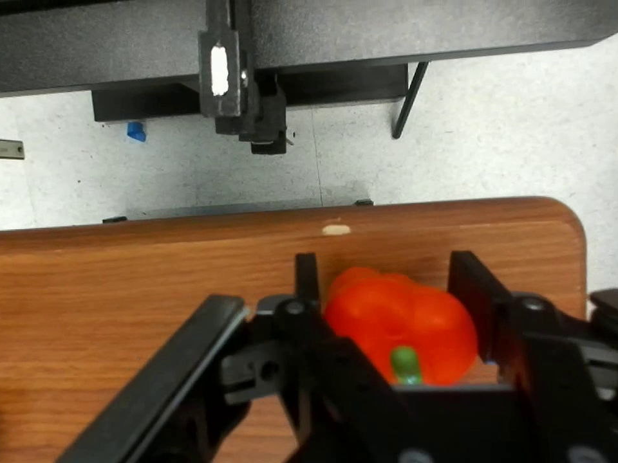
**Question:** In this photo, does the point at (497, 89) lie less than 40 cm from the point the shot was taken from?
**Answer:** no

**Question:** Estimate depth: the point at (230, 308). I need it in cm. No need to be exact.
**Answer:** Approximately 12 cm.

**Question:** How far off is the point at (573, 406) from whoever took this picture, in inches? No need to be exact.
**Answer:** That's 3 in.

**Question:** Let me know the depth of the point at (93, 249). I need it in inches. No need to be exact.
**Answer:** Its depth is about 8 in.

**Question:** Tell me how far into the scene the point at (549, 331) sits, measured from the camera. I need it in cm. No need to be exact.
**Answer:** Looks like 11 cm.

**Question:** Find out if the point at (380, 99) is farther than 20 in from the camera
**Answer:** yes

